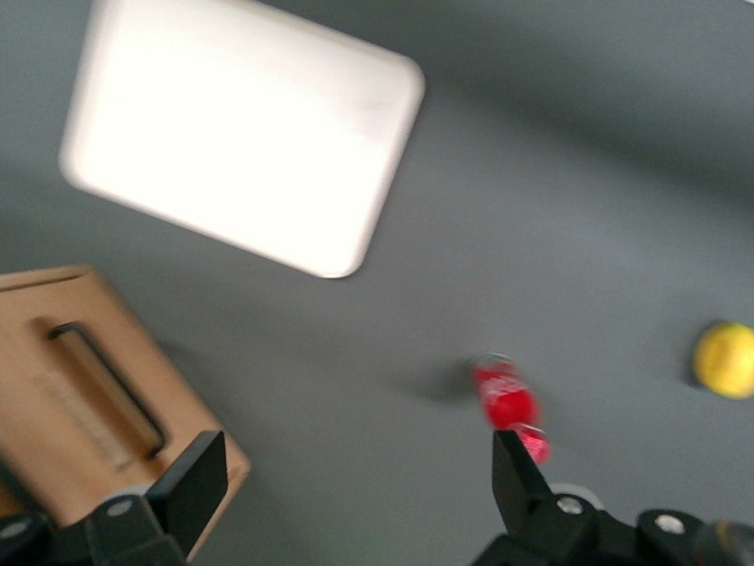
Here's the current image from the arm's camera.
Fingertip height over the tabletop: 41 cm
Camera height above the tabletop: 56 cm
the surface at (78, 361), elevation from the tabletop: 12 cm
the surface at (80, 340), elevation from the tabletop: 11 cm
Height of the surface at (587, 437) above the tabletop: 0 cm
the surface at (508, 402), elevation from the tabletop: 12 cm
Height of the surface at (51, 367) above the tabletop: 15 cm
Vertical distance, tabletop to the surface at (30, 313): 13 cm
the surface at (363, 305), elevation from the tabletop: 0 cm
